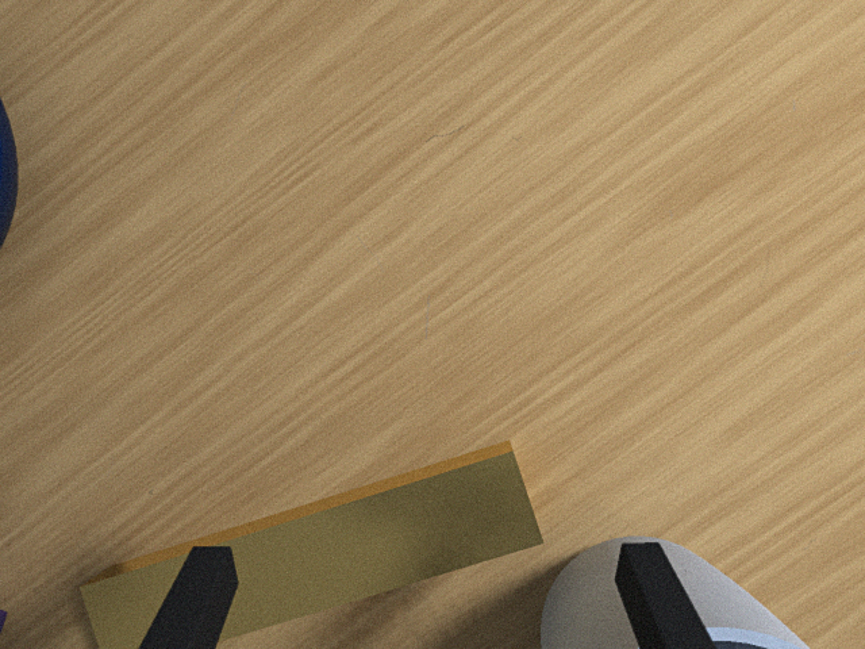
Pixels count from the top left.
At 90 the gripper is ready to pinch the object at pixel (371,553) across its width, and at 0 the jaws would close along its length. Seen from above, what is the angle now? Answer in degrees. 18 degrees
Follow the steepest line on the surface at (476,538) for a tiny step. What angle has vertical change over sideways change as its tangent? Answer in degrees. 0 degrees
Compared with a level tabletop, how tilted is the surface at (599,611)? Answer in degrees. 88 degrees
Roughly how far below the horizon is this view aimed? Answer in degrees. 86 degrees
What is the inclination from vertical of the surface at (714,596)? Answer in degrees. 1 degree
